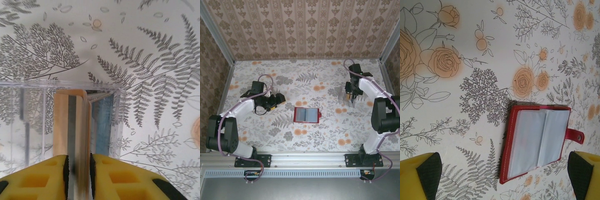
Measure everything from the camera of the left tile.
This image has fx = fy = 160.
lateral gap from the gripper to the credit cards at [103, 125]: Right: 0.026 m
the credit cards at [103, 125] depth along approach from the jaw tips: 0.069 m
